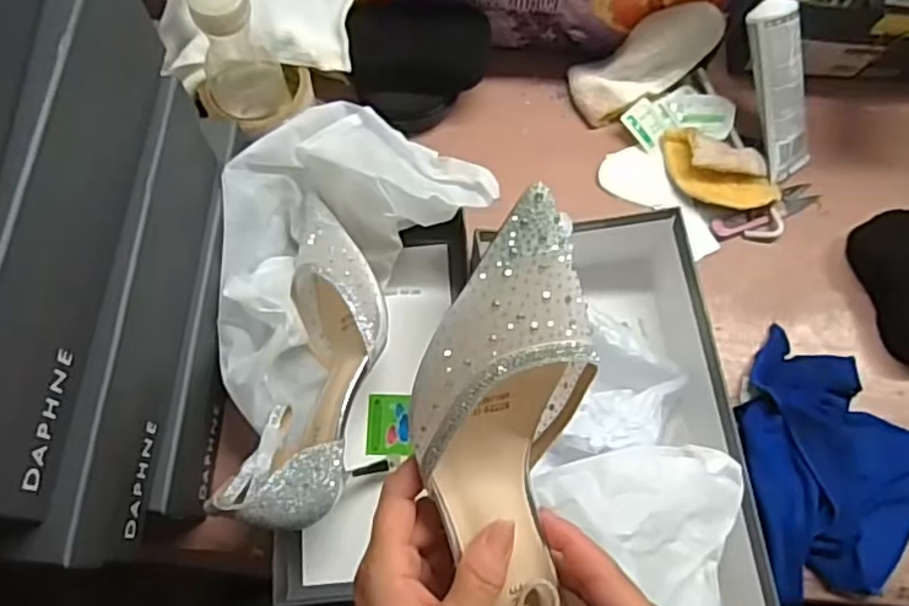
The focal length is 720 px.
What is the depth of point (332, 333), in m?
0.50
